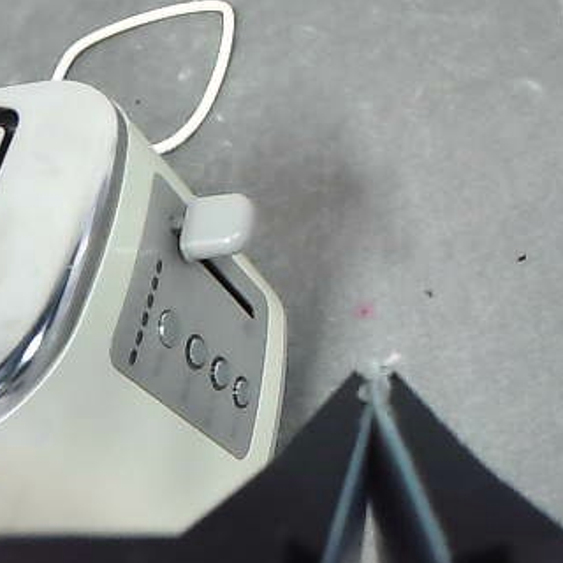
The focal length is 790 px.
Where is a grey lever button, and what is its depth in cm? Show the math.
Pixel: (215, 226)
Endpoints: (180, 231), (252, 223)
Size in the image = √((252 - 180)² + (231 - 223)²) = 72 px
Real size ≈ 2.9 cm
Depth = focal length × real size / size in the image = 790 × 2.9 / 72 = 31.8 cm
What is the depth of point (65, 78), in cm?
62.9
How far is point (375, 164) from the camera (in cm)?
48.2
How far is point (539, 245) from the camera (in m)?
0.416
